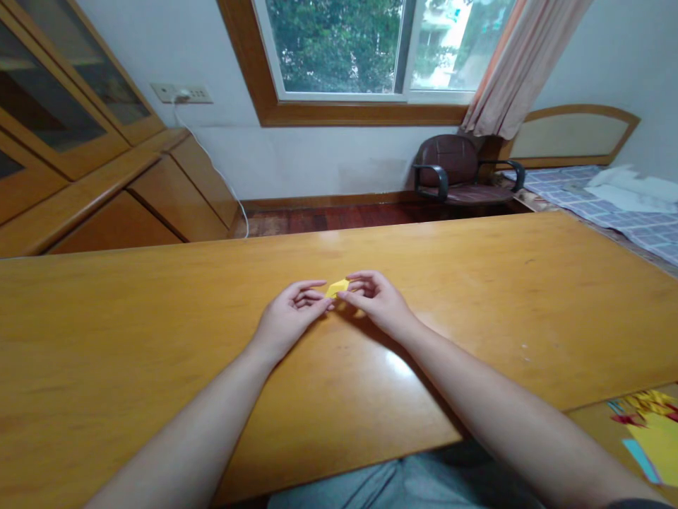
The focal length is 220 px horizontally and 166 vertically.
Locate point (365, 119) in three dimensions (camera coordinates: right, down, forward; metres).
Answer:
(0.165, -1.104, 1.339)

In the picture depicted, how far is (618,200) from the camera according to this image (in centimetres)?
108.9

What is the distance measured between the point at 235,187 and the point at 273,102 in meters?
0.75

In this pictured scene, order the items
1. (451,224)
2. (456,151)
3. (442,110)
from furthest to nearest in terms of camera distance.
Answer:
(456,151), (442,110), (451,224)

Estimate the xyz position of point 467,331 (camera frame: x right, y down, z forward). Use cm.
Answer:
(20.8, 16.7, 33.4)

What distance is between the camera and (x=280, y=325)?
0.29 meters

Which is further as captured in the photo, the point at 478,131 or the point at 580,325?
the point at 478,131

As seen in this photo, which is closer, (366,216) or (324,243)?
(324,243)

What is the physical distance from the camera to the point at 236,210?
1.71 meters

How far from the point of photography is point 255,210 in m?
1.87

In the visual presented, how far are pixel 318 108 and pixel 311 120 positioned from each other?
3.69 inches

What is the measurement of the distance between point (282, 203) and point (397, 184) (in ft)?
3.12

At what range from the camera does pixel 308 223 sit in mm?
1703

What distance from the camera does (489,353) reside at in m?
0.31

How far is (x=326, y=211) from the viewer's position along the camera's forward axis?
5.781 ft

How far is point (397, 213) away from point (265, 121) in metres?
1.21

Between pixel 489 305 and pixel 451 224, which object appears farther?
pixel 451 224

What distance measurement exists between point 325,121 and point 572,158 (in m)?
1.83

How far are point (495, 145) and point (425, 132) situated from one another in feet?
1.60

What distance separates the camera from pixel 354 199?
73.85 inches

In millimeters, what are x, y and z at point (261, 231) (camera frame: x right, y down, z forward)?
(-559, -229, 1706)

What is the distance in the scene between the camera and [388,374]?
0.975ft

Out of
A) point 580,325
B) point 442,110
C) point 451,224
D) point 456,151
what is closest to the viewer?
point 580,325
